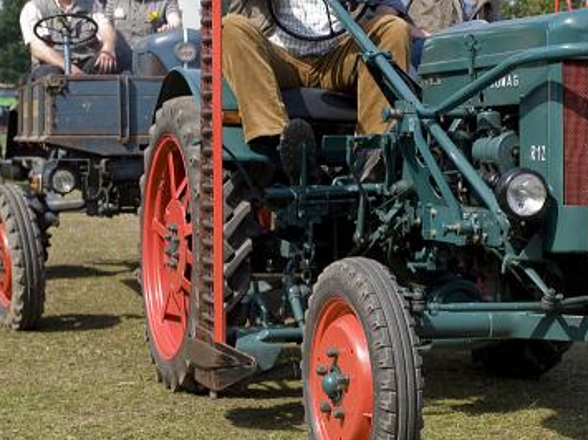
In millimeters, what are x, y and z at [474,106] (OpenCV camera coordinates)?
(615, -387, 4366)

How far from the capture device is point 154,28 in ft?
29.9

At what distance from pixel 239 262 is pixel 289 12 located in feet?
3.34

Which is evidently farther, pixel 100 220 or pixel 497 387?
pixel 100 220

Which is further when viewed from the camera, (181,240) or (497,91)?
(181,240)

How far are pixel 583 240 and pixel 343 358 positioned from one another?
32.5 inches

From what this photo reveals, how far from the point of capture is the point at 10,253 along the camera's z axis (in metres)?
7.12

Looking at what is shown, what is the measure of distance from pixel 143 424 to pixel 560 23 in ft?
7.29

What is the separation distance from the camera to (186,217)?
5.51m

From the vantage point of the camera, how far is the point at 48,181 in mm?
8009

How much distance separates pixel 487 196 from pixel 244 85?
128 cm

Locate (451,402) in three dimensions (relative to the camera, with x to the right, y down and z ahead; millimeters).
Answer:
(664, 772, 5446)

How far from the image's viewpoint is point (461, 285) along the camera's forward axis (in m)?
4.63

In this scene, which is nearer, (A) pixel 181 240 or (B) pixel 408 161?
(B) pixel 408 161

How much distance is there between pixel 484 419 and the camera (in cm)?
512

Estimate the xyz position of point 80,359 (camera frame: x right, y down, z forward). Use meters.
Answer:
(-1.03, 0.68, 6.37)

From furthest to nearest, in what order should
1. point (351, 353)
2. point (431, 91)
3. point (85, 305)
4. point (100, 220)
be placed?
point (100, 220) → point (85, 305) → point (431, 91) → point (351, 353)

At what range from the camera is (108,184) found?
26.4 feet

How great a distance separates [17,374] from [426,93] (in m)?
2.44

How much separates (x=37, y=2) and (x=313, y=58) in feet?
13.3

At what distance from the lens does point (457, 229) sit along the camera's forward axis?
4.17 metres

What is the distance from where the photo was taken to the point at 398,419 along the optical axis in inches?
145

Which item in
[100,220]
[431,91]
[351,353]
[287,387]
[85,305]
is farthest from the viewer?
[100,220]
